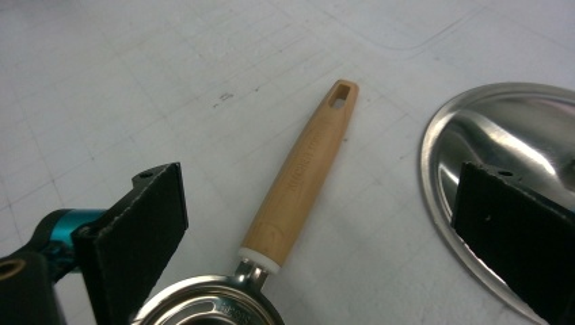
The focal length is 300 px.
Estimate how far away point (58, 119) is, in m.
0.192
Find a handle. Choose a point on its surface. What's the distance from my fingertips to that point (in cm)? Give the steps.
Where the fingertips would meet: pixel (310, 179), depth ≈ 11.2 cm
Handle: pixel (280, 218), depth ≈ 13.4 cm
Forward = object depth - fingertip depth = 13.4 - 11.2 = 2.2 cm
Right of the fingertips ≈ -1.2 cm
Down from the fingertips ≈ 1.9 cm
Distance = √(forward² + right² + down²) = √(2.2² + (-1.2)² + 1.9²) = 3.1 cm
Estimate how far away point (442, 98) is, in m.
0.188
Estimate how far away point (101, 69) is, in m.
0.214
